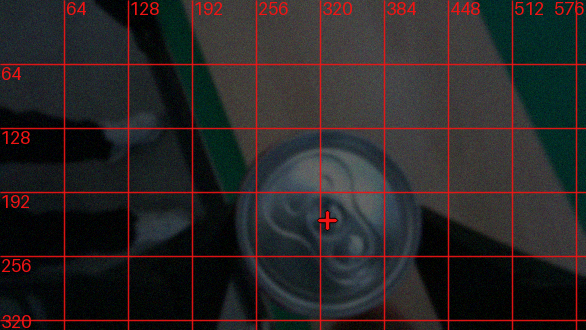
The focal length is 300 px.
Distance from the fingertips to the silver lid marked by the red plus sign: 2.2 cm.
